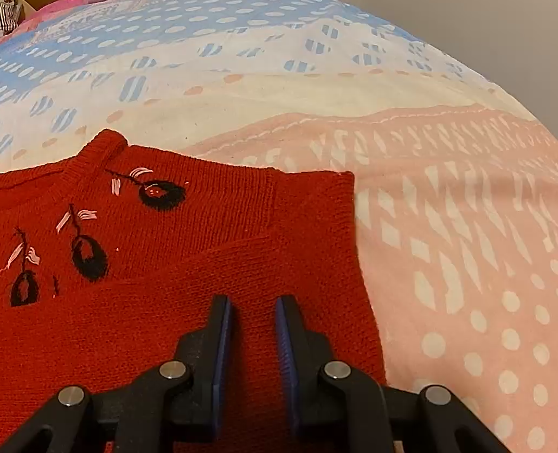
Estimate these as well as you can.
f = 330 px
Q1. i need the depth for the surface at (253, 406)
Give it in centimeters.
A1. Approximately 10.6 cm.

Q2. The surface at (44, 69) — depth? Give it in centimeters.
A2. Approximately 35.6 cm.

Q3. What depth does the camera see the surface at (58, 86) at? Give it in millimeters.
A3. Approximately 286 mm.

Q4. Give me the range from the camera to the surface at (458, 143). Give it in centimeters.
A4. Approximately 19.8 cm.

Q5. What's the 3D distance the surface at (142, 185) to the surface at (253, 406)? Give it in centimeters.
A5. Approximately 13.4 cm.

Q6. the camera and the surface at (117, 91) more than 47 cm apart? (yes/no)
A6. No.

